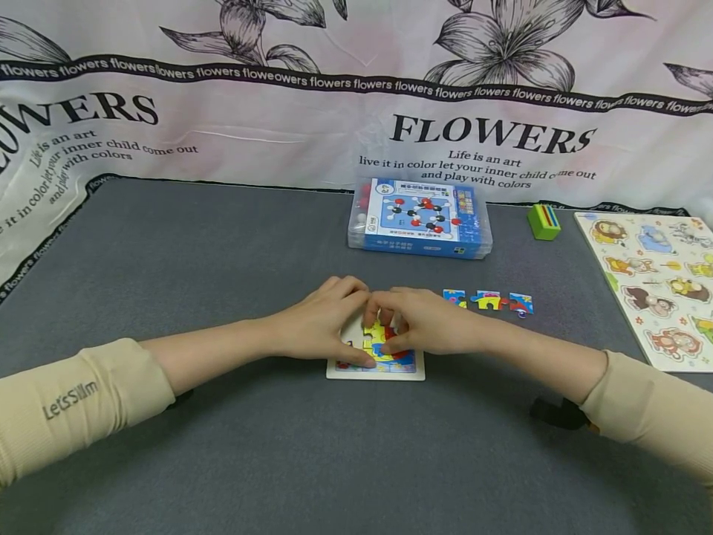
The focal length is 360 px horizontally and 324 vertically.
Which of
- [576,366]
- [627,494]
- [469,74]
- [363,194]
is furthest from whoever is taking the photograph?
[363,194]

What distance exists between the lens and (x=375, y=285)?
19.10 inches

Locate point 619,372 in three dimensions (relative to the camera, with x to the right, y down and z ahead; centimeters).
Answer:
(21.2, 9.4, 27.7)

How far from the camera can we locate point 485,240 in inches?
19.17

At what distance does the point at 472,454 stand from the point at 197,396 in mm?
287

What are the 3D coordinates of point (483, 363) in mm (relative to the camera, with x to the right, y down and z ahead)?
(149, 125, 414)

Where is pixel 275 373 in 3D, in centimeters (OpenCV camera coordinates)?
(-8.7, 12.7, 40.0)

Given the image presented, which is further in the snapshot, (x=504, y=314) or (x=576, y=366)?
(x=504, y=314)

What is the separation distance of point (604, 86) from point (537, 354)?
41.1 centimetres

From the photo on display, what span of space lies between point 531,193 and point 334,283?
395 mm

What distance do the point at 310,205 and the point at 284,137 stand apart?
0.12 meters

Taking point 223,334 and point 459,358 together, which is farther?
point 459,358

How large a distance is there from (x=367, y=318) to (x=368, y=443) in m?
0.14

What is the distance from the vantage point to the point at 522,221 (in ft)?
1.85

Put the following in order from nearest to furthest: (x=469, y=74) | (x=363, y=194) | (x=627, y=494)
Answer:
(x=627, y=494)
(x=469, y=74)
(x=363, y=194)

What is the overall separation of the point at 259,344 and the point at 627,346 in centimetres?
43.6

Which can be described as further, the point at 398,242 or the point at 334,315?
the point at 398,242

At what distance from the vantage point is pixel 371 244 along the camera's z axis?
0.51 meters

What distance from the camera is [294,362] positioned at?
0.41 metres

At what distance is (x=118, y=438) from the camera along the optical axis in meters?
0.36

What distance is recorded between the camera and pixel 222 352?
0.32 metres

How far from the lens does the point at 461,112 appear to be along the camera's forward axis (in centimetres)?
49.5

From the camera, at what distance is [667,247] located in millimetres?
534
